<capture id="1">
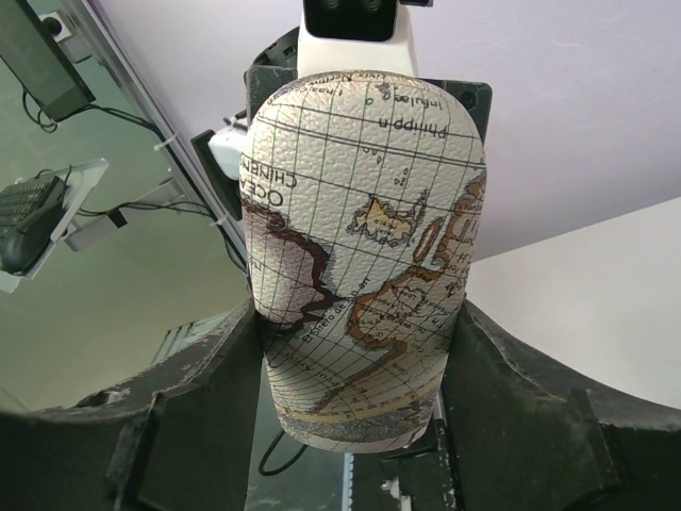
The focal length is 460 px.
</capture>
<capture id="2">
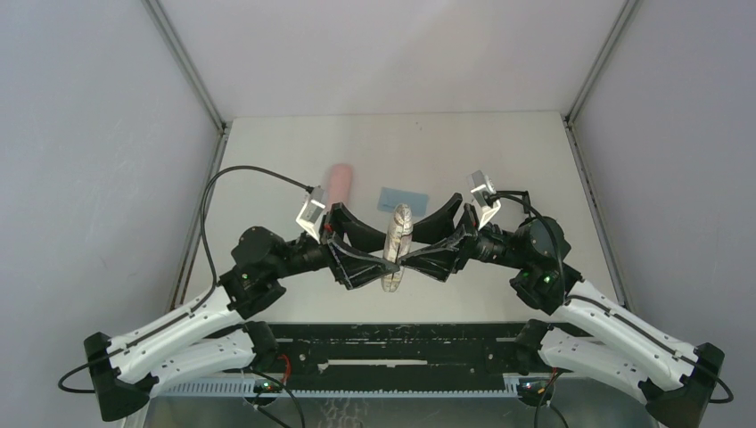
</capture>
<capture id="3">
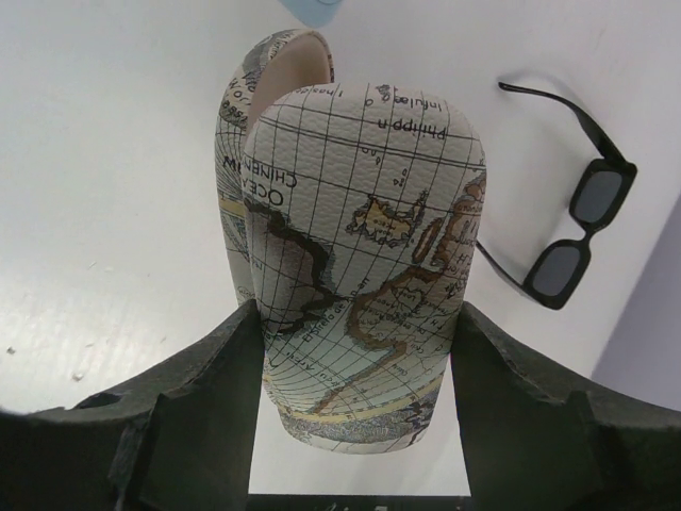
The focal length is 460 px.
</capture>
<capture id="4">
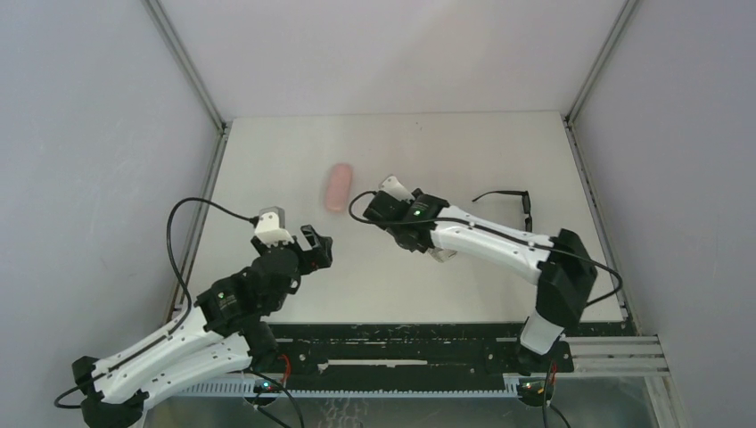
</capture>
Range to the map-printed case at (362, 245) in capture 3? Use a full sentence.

Measured from the camera, the map-printed case at (362, 245) in capture 3 is 111 millimeters away.

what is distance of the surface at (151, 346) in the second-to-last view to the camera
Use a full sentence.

Measured from the camera, the surface at (151, 346) in the second-to-last view is 267 millimeters away.

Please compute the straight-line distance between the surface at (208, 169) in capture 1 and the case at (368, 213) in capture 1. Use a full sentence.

The case at (368, 213) in capture 1 lies at a distance from the surface at (208, 169) in capture 1 of about 476 millimeters.

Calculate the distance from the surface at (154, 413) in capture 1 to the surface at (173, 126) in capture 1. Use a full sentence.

A string stretched from the surface at (154, 413) in capture 1 to the surface at (173, 126) in capture 1 would measure 762 millimeters.

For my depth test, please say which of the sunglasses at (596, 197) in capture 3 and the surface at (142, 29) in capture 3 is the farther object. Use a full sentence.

For the sunglasses at (596, 197) in capture 3 versus the surface at (142, 29) in capture 3, the deeper object is the sunglasses at (596, 197) in capture 3.

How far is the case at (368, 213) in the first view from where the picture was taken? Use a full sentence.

The camera's distance to the case at (368, 213) in the first view comes out to 106 millimeters.

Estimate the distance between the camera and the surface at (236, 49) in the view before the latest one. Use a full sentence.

Along the camera's viewing axis, the surface at (236, 49) in the view before the latest one is 244 millimeters out.

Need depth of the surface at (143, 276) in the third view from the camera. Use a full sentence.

The camera's distance to the surface at (143, 276) in the third view comes out to 254 millimeters.

